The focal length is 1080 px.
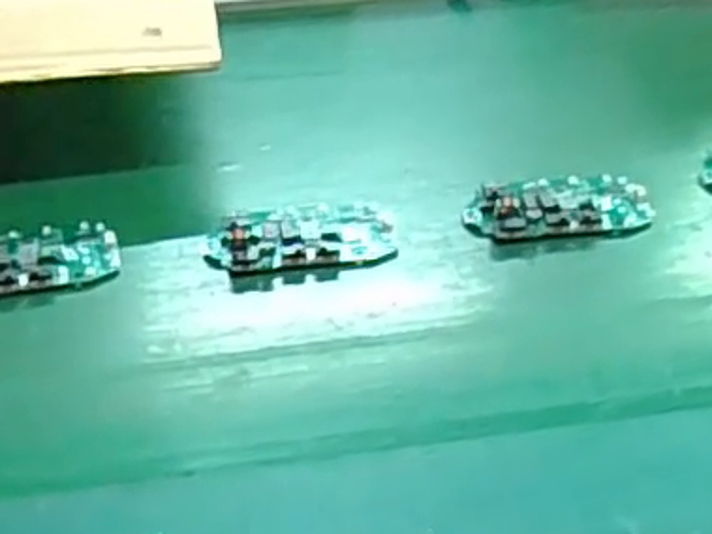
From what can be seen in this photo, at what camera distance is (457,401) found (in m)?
0.485

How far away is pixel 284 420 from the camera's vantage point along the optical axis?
1.516 ft

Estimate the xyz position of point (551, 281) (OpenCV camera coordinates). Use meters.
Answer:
(0.097, 0.007, 0.550)

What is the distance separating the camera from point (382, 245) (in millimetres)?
558

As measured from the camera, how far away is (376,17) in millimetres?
773

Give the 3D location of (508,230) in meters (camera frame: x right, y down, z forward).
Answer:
(0.078, -0.018, 0.563)

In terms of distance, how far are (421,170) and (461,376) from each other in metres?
0.166

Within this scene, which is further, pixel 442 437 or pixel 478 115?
pixel 478 115

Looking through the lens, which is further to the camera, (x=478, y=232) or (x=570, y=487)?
(x=478, y=232)

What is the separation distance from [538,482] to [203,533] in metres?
0.138

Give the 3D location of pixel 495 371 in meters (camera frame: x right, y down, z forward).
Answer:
(0.064, 0.048, 0.501)

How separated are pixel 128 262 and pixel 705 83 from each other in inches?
16.37

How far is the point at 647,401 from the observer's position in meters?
0.492

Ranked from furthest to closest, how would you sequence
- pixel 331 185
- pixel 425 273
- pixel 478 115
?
pixel 478 115 > pixel 331 185 > pixel 425 273

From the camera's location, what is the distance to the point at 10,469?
437 mm

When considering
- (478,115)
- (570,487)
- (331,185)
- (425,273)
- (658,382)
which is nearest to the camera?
(570,487)

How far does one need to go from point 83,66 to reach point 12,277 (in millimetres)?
118

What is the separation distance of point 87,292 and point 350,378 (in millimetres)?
138

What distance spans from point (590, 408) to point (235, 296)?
0.176 metres

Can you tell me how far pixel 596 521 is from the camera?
0.427 m

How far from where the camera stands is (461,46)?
29.56 inches

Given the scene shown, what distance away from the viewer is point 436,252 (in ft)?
1.835

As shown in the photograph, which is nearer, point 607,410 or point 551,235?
point 607,410
